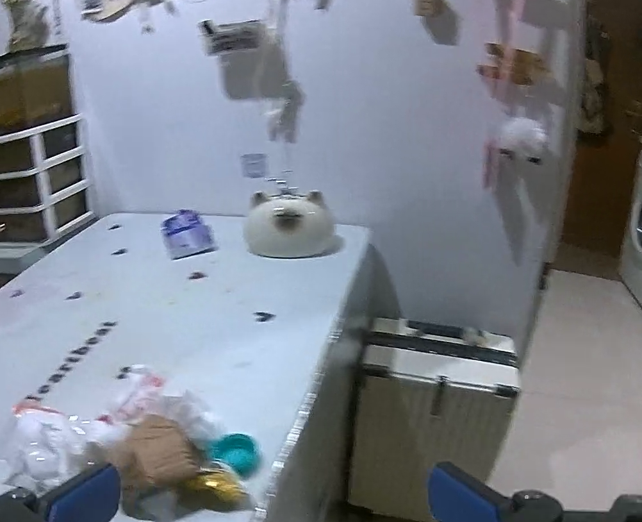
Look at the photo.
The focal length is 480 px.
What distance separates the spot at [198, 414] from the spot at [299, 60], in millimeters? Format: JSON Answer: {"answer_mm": 773}
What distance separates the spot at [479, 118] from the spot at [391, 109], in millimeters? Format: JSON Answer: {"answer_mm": 182}
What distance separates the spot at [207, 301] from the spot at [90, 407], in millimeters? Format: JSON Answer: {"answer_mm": 284}
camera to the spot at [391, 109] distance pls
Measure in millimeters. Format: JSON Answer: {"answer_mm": 953}
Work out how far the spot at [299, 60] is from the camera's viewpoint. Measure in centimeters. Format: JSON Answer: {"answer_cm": 95.2}
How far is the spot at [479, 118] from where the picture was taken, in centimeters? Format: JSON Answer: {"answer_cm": 91.1}
